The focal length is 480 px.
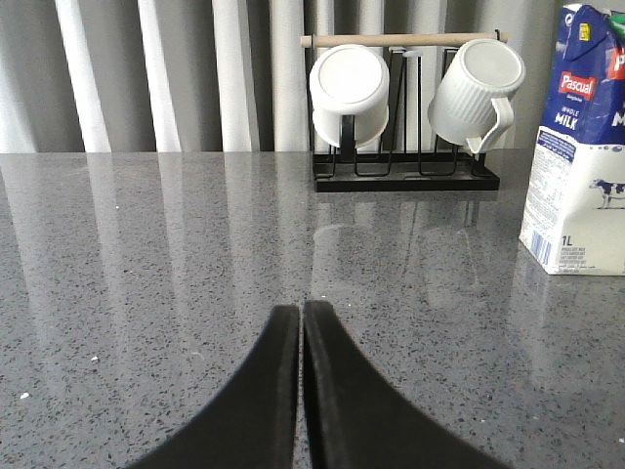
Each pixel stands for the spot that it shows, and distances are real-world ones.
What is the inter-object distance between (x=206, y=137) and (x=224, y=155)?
0.07 meters

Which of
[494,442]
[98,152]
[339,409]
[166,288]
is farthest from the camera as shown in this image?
[98,152]

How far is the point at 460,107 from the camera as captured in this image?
52.8 cm

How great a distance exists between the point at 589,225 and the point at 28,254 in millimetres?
466

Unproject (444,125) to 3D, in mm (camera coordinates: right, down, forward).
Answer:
(154, -102, 562)

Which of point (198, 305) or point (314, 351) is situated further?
point (198, 305)

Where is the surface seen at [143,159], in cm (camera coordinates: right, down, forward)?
(-25.5, -8.0, 72.0)

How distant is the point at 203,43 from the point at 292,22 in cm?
15.0

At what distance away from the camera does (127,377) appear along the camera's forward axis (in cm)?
28.1

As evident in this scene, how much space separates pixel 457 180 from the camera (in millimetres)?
579

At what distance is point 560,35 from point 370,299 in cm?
25.5

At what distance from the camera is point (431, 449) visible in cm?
6.1

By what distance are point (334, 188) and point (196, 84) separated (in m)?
0.32

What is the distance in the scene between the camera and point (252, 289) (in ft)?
1.21

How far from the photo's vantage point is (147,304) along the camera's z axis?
0.35 meters

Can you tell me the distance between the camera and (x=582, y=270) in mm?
379

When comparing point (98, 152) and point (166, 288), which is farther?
point (98, 152)

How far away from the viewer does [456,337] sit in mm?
313

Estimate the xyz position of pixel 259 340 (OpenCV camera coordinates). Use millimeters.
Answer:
(-11, 25, 94)

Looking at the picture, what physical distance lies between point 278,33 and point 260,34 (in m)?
0.04

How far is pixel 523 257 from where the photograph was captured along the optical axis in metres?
0.42

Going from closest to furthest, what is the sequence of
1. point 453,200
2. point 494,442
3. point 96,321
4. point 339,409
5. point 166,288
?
1. point 339,409
2. point 494,442
3. point 96,321
4. point 166,288
5. point 453,200

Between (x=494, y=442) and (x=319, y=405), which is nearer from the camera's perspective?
(x=319, y=405)
